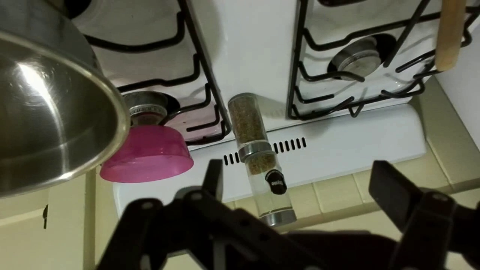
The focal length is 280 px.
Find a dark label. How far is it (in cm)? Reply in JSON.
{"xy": [274, 177], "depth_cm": 34.0}
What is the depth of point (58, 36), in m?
0.142
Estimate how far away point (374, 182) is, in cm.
15.3
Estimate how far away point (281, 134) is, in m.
0.527
